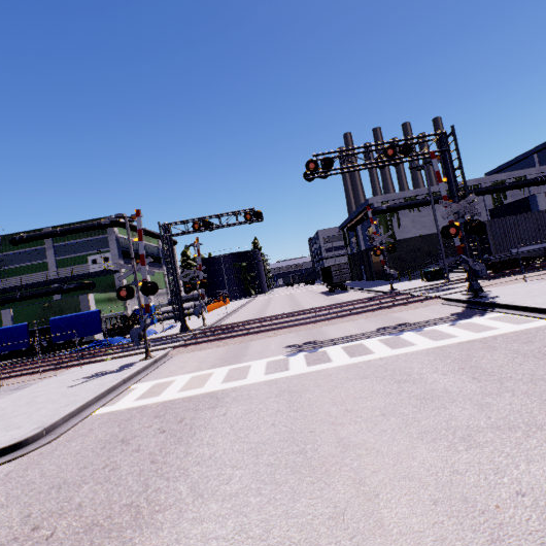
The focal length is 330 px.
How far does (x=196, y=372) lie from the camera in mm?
13005

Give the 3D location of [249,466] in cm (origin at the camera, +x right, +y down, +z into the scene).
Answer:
(-36, 314, 549)

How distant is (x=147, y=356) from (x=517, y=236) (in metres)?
25.5

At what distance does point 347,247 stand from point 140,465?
186 ft

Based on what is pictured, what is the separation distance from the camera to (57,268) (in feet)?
145

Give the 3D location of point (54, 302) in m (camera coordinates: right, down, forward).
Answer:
(-22.78, 3.04, 35.94)

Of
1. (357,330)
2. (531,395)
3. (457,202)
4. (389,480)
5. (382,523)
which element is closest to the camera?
(382,523)

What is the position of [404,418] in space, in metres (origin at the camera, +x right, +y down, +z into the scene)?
(2.39, 2.64, 5.93)

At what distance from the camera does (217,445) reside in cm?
647

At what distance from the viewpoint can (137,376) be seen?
555 inches

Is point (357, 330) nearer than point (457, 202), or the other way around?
point (357, 330)

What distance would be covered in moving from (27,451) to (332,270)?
35162 millimetres

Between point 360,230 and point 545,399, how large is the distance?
46.5 meters

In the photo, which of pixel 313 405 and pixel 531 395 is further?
pixel 313 405

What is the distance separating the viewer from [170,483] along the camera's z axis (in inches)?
216

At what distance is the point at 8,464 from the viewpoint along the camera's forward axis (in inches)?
306

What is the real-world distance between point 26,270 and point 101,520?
49146 mm

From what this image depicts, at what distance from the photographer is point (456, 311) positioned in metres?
14.6

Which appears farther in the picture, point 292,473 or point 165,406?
point 165,406

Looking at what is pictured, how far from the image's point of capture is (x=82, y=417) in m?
9.87

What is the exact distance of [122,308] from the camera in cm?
4268

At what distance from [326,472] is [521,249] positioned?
25048 mm

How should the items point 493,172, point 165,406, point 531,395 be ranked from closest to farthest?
point 531,395 < point 165,406 < point 493,172
